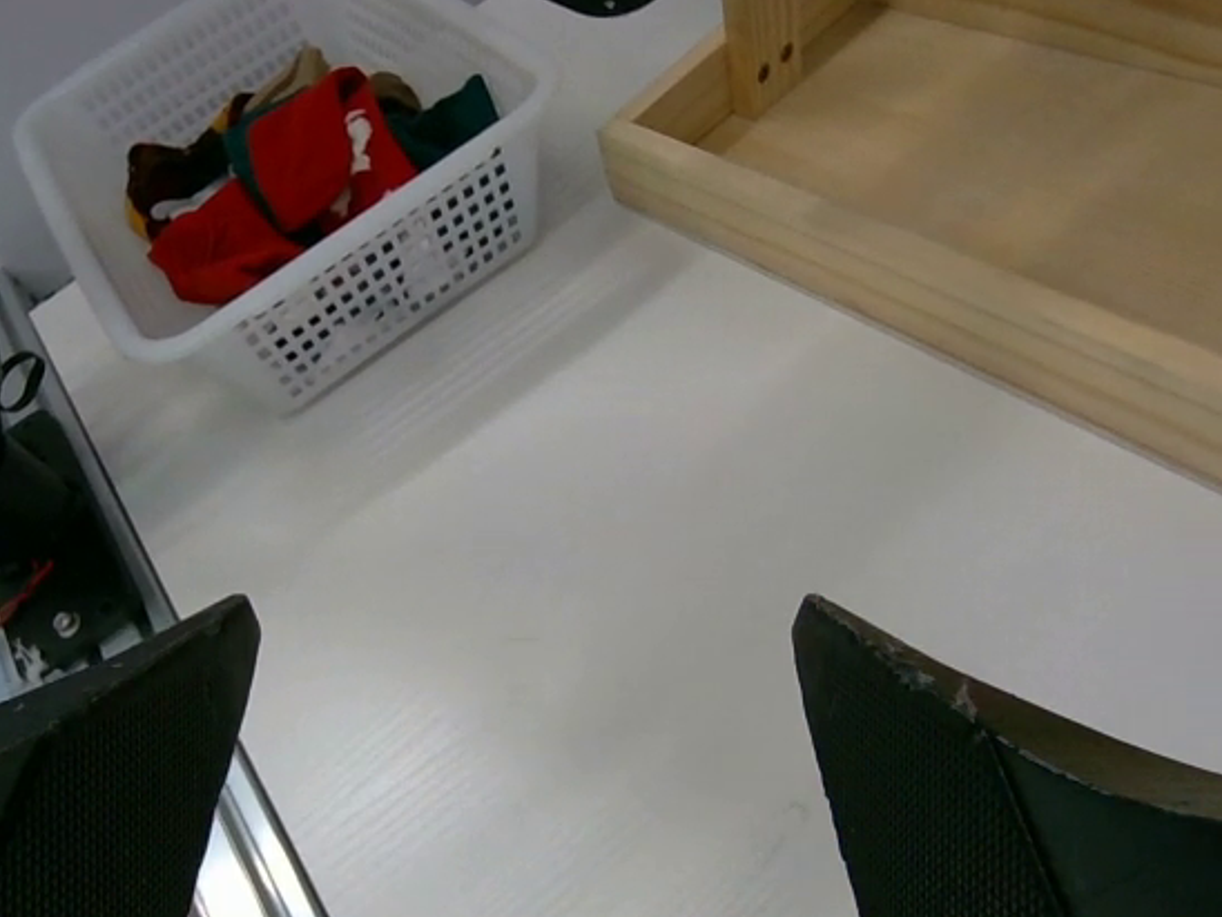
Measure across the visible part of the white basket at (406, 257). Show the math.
Real size ≈ 25.9 cm
Edge pixels: (95, 307), (493, 28)
Size in the image = sqrt((493 - 95)^2 + (307 - 28)^2) = 486 px
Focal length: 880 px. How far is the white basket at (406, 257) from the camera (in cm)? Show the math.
Distance = focal length * real size / size in the image = 880 * 25.9 / 486 = 46.9 cm
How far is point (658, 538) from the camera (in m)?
0.40
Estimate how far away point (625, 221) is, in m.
0.52
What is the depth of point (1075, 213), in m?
0.43
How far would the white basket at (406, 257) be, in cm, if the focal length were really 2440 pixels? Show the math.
Distance = focal length * real size / size in the image = 2440 * 25.9 / 486 = 130.0 cm
